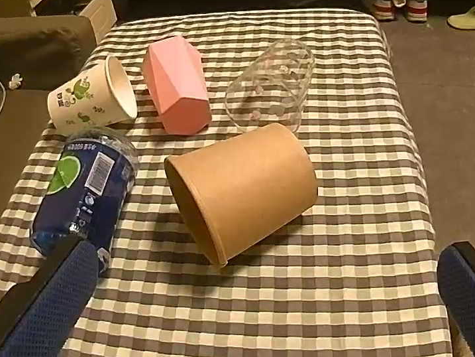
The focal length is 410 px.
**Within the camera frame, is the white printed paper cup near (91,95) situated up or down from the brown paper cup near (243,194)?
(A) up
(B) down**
(A) up

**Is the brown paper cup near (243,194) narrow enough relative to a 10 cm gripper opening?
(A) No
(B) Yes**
(B) Yes

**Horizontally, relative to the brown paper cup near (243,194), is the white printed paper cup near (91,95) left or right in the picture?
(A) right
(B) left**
(B) left

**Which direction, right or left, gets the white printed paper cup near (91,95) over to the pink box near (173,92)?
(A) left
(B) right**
(B) right

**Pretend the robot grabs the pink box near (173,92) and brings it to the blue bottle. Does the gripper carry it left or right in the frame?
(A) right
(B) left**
(B) left

